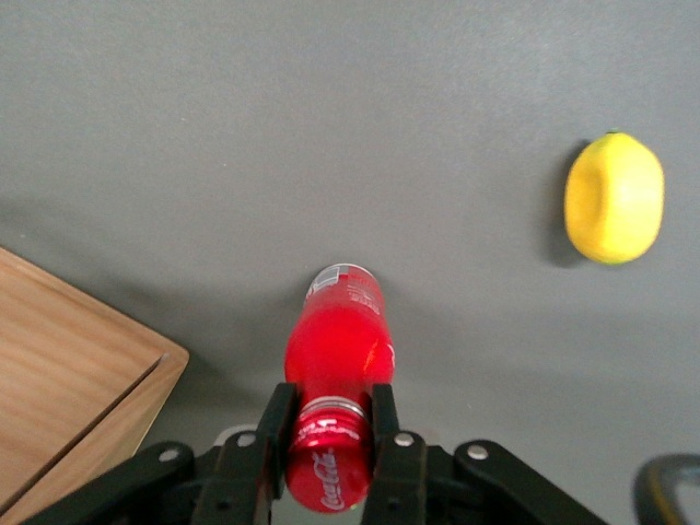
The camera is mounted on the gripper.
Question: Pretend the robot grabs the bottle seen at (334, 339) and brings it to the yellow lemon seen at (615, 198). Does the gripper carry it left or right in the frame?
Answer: right

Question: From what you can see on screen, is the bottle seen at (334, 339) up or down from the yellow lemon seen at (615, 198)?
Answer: down

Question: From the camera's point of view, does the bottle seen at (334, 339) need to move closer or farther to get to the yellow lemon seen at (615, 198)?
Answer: farther

